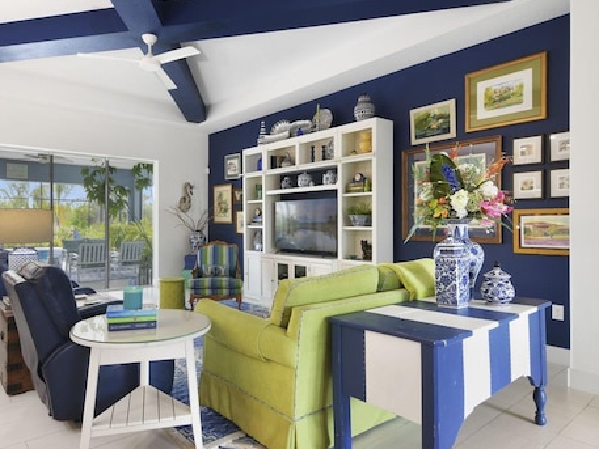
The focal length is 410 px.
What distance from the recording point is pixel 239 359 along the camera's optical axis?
87.6 inches

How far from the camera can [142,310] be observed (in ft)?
6.71

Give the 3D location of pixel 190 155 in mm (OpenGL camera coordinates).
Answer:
(-1965, 1244, -7177)

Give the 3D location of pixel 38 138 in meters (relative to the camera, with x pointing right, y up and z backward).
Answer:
(-3.74, 1.24, -5.51)

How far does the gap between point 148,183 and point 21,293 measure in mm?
5354

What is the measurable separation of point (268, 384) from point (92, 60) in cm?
474

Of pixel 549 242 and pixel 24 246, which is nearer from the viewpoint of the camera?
pixel 549 242

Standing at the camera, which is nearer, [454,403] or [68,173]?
[454,403]

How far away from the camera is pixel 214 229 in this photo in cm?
730

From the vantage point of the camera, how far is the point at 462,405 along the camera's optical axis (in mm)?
1725

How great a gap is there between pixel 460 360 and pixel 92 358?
1.60m

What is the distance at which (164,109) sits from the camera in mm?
6408

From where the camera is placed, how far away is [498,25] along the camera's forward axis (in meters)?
3.62

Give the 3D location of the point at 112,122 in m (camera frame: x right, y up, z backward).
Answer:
(-2.96, 1.61, -6.18)

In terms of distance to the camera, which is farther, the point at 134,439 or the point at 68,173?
the point at 68,173

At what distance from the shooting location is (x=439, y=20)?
378 cm

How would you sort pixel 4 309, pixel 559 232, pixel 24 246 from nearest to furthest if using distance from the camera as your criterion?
pixel 4 309
pixel 559 232
pixel 24 246

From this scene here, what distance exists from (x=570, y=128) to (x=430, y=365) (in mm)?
2317

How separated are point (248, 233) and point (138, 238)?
2.19 meters

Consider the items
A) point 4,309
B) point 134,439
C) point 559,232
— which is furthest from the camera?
point 559,232

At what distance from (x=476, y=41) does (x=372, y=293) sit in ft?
9.40

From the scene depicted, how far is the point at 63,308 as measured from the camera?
210 cm

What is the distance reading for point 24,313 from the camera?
202 centimetres
